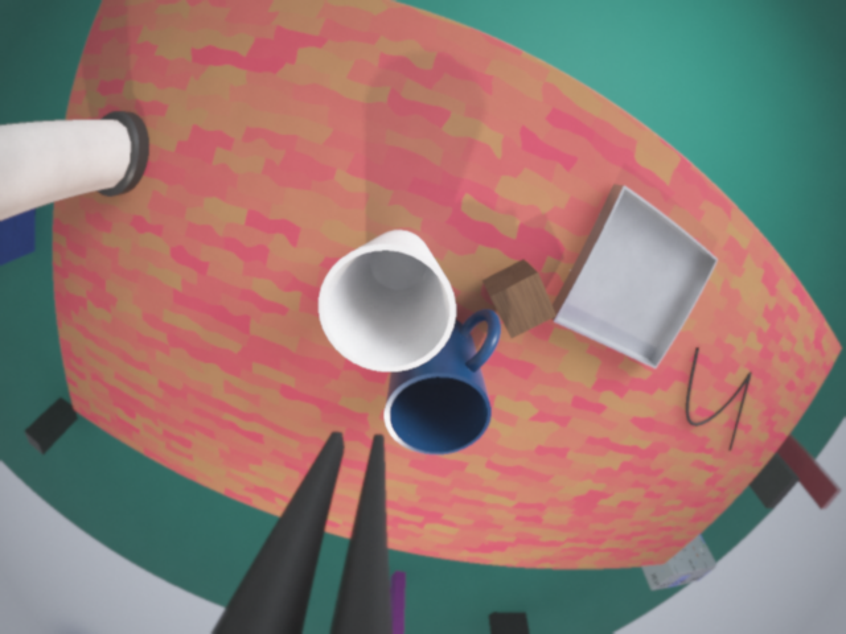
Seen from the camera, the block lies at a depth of 27.6 cm.
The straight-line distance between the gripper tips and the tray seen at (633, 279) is 31.4 cm.
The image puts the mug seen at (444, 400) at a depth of 32.5 cm.
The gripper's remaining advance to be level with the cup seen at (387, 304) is 18.8 cm.
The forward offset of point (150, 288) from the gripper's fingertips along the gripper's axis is 21.5 cm.
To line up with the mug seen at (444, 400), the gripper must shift right.
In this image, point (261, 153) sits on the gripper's left.
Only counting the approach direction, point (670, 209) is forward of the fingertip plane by 22.3 cm.
